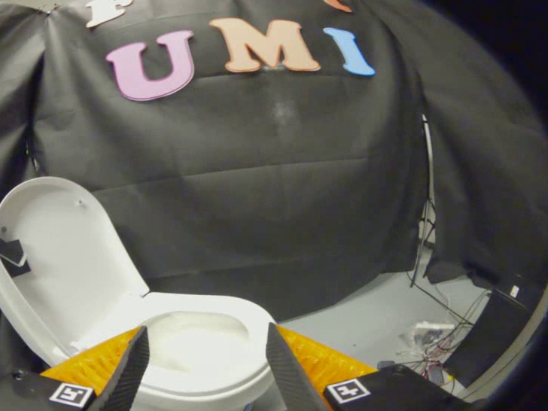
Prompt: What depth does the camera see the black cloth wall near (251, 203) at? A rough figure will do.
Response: Approx. 77 cm.

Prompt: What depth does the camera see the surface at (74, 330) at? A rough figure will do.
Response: Approx. 33 cm.

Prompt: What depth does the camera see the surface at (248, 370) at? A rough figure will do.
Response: Approx. 27 cm.

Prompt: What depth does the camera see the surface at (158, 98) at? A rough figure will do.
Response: Approx. 65 cm.

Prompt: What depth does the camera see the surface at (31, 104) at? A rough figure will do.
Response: Approx. 50 cm.

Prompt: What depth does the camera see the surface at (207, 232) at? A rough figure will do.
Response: Approx. 75 cm.

